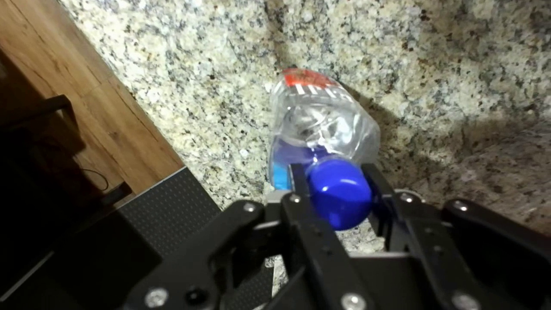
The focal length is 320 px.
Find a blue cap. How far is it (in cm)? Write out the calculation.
Pixel: (341, 197)
Edge pixels: (323, 161), (355, 225)
Span in the image = √((355 - 323)² + (225 - 161)²) = 72 px
Real span ≈ 3.3 cm
Distance = focal length · real span / span in the image = 320 · 3.3 / 72 = 14.7 cm
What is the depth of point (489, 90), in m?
0.29
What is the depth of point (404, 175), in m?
0.33
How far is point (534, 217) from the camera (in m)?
0.22
